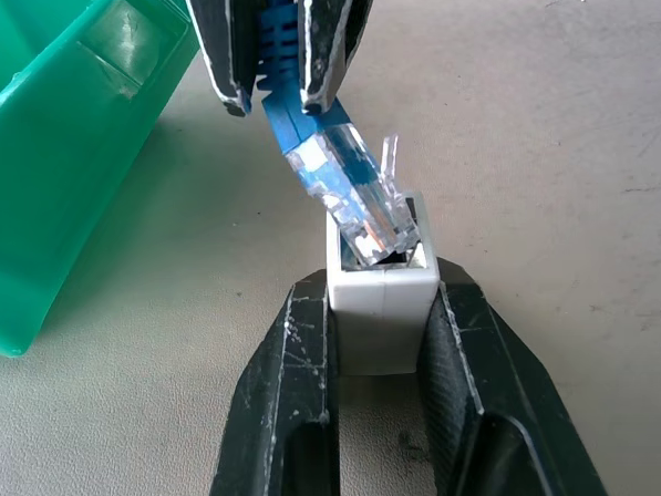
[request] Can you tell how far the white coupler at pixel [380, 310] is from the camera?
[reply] Approximately 7.3 centimeters.
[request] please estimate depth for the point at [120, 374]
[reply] Maybe 9.6 centimeters.
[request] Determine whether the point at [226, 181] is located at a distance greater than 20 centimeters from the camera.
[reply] no
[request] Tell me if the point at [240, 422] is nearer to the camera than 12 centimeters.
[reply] yes
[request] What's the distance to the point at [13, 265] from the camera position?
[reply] 7.9 centimeters, roughly.
